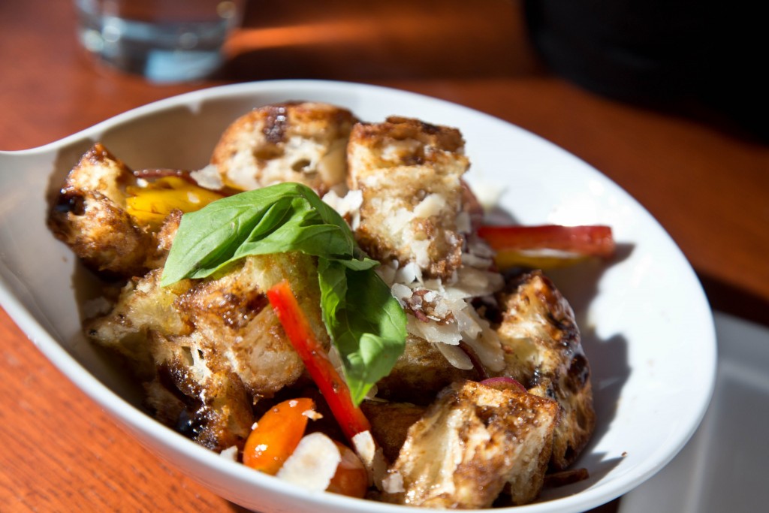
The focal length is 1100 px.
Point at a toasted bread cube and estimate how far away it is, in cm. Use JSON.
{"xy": [549, 358], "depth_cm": 29.3}
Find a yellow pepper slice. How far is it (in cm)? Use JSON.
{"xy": [166, 199], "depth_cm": 29.8}
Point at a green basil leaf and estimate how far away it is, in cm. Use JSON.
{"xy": [315, 236], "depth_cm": 26.4}
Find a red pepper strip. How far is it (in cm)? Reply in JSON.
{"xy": [316, 360], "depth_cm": 26.6}
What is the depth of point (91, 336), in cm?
28.1
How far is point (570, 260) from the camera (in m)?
0.348
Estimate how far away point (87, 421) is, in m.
0.314
